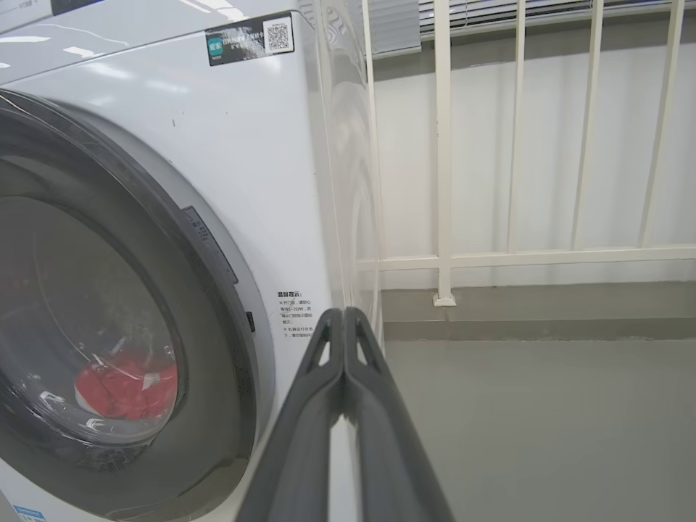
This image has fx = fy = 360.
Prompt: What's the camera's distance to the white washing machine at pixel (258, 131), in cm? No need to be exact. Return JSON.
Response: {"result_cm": 27}

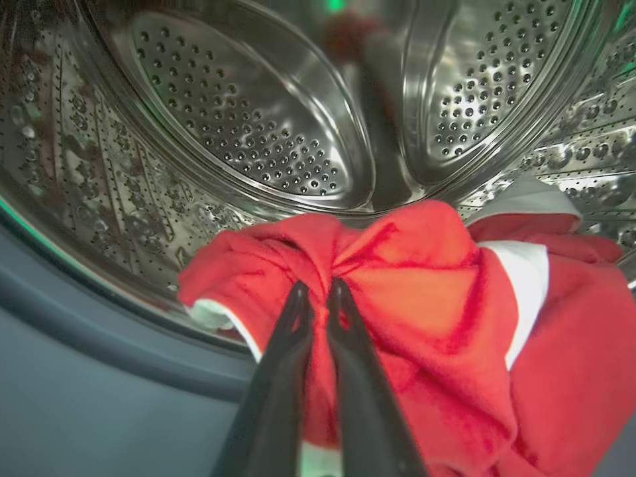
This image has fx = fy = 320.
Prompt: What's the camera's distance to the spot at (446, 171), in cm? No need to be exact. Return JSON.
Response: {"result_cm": 41}

